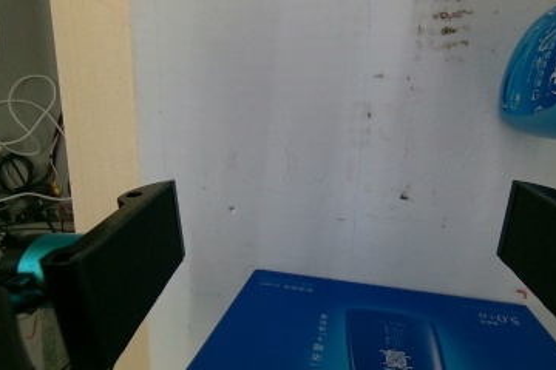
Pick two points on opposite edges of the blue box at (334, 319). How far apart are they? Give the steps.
Actual size ≈ 25.0 cm
Opposite edges: (221, 319), (536, 319)
Size in pixels = 536 − 221 = 315 px
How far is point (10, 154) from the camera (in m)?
1.111
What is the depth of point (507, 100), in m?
0.246
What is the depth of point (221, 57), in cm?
28.3
